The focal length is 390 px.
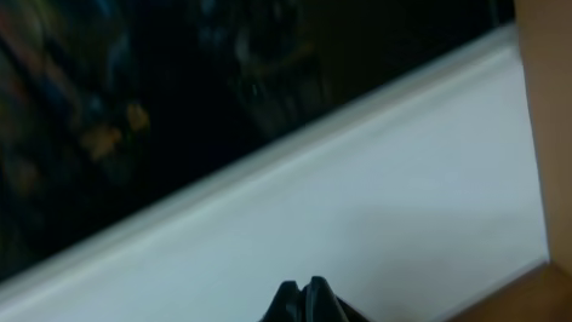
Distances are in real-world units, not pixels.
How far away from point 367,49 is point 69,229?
82.3cm

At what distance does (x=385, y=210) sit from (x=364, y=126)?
11.8 centimetres

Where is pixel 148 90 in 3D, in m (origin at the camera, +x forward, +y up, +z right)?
(0.880, 0.156, -0.302)

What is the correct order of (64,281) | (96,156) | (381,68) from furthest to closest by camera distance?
(96,156)
(381,68)
(64,281)

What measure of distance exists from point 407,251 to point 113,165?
0.71m

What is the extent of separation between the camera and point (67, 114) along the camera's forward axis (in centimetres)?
88.4

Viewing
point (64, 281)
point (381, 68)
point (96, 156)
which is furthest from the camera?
point (96, 156)

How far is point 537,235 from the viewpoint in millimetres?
598

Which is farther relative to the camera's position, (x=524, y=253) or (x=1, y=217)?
(x=1, y=217)

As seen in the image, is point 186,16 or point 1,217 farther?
point 1,217

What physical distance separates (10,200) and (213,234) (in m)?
0.74

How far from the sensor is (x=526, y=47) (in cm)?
45.4

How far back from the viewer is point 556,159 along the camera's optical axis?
49.1cm

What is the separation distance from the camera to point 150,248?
0.44 m

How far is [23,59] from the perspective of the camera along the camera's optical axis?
0.83m

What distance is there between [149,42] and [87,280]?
1.841 ft

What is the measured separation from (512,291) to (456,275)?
99 millimetres

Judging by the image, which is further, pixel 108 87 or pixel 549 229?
pixel 108 87

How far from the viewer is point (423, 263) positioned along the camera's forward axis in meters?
0.56

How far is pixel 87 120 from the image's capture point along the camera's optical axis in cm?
89.4

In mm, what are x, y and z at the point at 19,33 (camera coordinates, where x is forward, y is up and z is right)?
(812, 258, -536)

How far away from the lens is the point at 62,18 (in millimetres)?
810

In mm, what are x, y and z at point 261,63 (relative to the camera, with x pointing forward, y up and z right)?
(877, 216, -54)
